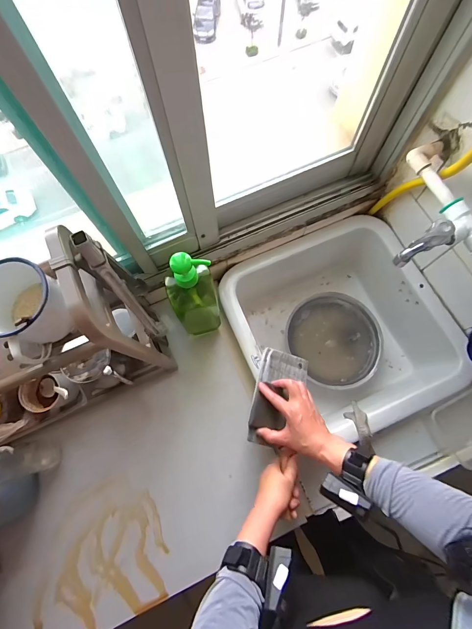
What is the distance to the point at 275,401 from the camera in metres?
0.57

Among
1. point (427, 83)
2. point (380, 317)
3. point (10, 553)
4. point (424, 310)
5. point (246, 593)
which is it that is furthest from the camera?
point (380, 317)

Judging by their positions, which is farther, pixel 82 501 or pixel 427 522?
pixel 82 501

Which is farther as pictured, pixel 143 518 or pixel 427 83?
pixel 143 518

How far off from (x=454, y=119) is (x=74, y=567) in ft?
3.40

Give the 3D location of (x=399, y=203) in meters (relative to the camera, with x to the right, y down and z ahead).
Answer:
(0.374, -0.254, 0.708)

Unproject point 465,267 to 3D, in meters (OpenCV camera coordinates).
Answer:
(0.462, -0.094, 0.624)

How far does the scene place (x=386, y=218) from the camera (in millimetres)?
773

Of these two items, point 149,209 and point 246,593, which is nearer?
point 246,593

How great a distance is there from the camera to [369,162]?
2.222 feet

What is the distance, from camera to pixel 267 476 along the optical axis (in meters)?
0.56

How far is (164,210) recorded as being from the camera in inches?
25.00

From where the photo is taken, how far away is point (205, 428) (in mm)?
658

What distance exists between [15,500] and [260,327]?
0.64 m

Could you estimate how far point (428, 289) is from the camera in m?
0.73

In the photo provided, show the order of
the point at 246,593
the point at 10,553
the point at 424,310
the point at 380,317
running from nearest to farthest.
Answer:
1. the point at 246,593
2. the point at 10,553
3. the point at 424,310
4. the point at 380,317

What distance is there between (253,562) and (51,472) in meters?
0.45

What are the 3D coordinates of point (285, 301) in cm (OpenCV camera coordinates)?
(14.6, -4.0, 91.1)

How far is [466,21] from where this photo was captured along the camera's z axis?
412 mm

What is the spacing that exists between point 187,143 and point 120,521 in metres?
0.68

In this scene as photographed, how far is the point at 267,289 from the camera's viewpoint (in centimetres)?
86.5

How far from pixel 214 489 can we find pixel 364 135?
76.3 cm

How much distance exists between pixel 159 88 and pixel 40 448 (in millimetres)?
659
